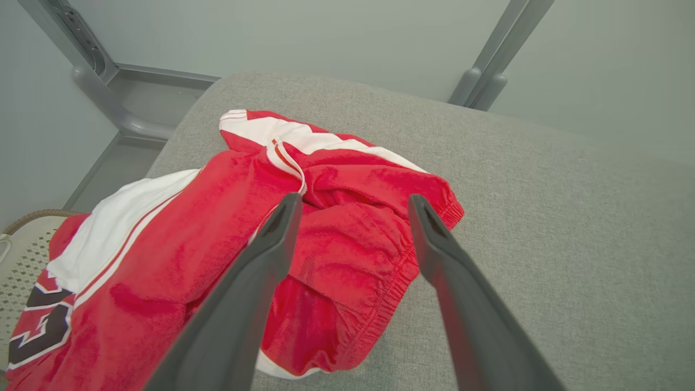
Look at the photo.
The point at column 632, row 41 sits 50.0 centimeters from the camera.
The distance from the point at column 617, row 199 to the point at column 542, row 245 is 15.1 centimeters.
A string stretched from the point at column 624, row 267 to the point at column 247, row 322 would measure 38.6 centimeters.
